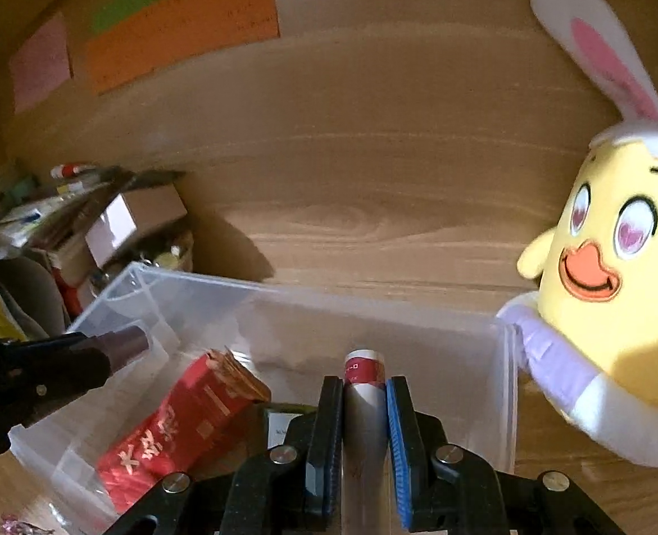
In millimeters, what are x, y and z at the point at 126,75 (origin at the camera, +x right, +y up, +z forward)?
(-186, 178, 241)

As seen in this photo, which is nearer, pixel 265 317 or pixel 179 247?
pixel 265 317

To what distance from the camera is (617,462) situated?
0.131m

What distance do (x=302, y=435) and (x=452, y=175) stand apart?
208 mm

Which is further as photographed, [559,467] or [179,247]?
[179,247]

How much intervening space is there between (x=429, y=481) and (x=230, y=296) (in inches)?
6.46

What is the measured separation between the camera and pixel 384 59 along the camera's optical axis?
0.655 ft

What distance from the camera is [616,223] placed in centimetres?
11.6

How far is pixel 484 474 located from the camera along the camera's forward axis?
0.062 meters

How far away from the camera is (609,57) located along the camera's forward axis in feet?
0.394

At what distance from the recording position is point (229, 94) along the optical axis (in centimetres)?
23.9

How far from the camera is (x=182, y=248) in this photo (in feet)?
0.909

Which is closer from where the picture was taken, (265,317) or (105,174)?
(265,317)

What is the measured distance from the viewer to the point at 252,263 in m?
0.328

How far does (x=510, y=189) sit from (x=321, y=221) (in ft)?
0.494

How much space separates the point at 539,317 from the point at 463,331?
4.5 centimetres

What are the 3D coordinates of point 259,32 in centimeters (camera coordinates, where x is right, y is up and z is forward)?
(-5.3, 17.0, 20.5)
